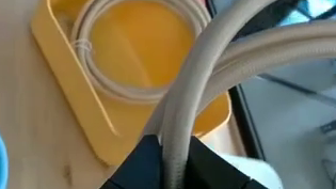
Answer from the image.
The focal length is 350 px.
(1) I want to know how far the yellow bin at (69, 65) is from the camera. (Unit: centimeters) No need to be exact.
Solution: Somewhere near 29 centimeters.
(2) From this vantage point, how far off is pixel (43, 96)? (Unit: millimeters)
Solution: Around 307 millimeters.
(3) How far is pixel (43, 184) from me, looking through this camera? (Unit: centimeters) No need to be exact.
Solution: Estimated at 27 centimeters.
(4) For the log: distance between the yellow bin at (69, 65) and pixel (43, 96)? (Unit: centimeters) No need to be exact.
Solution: About 4 centimeters.
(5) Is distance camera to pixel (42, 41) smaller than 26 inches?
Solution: yes
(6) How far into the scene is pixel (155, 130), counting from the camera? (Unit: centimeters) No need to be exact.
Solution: Maybe 11 centimeters.
